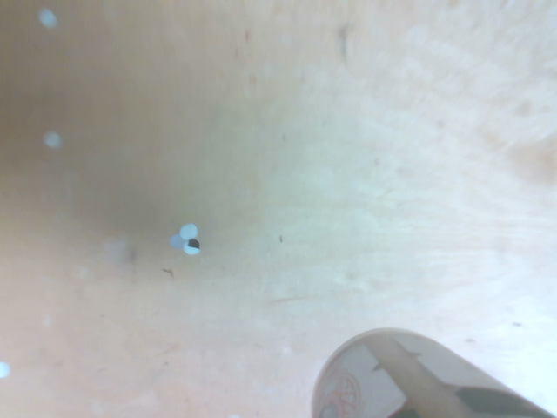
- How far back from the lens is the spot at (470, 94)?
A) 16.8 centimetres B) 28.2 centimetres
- B) 28.2 centimetres
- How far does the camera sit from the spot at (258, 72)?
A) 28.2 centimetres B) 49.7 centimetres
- A) 28.2 centimetres
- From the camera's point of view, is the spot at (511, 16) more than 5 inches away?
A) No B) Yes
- B) Yes
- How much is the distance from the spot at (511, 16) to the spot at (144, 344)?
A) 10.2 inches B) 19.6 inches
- A) 10.2 inches
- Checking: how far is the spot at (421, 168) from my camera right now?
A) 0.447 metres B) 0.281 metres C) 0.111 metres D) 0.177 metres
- B) 0.281 metres
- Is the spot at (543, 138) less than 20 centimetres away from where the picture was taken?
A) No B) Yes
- A) No
